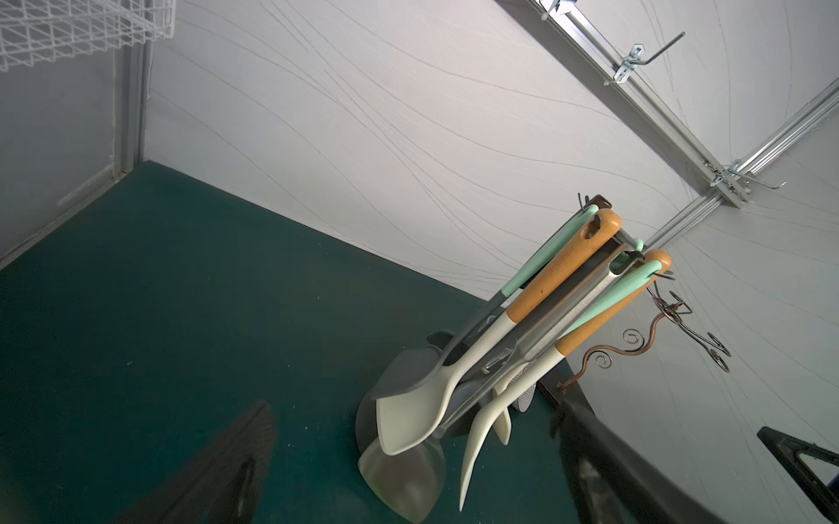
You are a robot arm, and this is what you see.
if the hand moves 3 in straight ahead, does it still fall short of the spatula near x=585, y=336
(Y/N) -> Y
Would you say the spatula near x=585, y=336 is left or right of the gripper? -> right
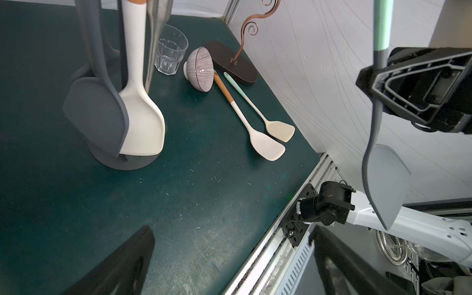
if the hand moves 40 in straight ahead, does it still fall short of the ribbed bowl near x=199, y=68
(Y/N) -> N
Would you say the cream spatula near x=143, y=122 is left or right of the gripper? -> left
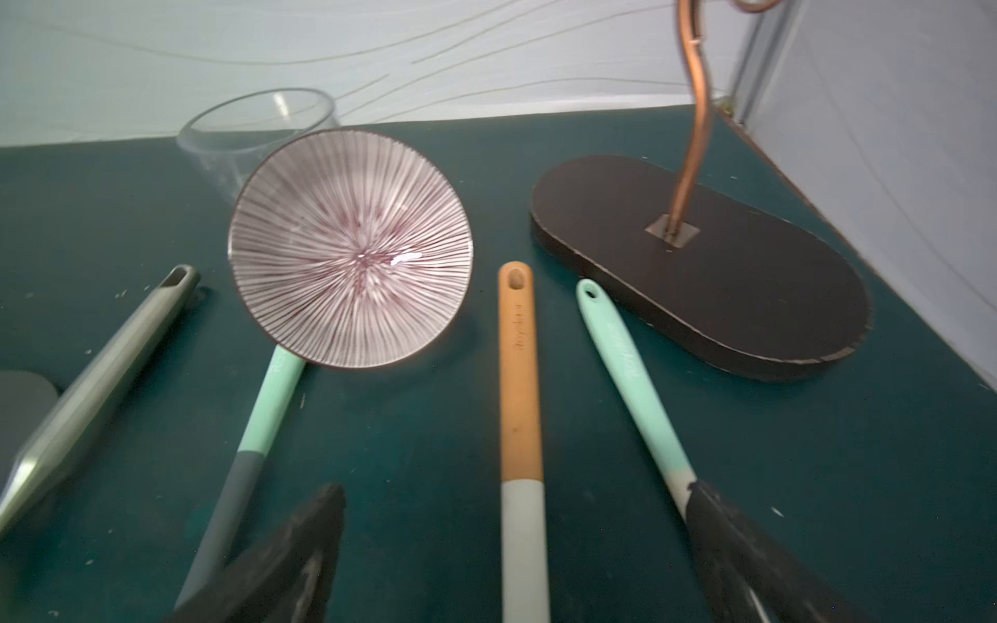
if the hand moves 5.9 in straight ahead, does it still fall short of the wooden-and-white handle near x=520, y=378
(Y/N) -> N
